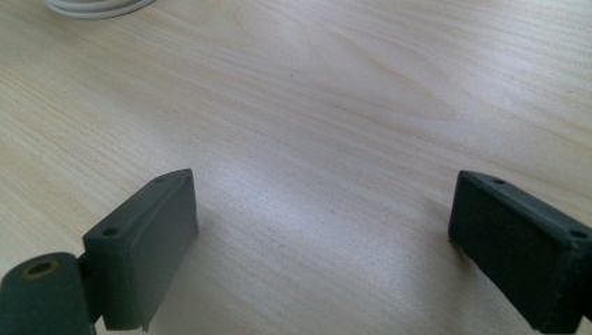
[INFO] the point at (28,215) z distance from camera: 103 millimetres
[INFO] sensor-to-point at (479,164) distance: 111 millimetres
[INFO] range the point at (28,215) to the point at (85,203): 19 millimetres
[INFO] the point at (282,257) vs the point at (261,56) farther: the point at (261,56)
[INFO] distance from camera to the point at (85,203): 105 millimetres
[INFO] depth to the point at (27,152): 115 millimetres
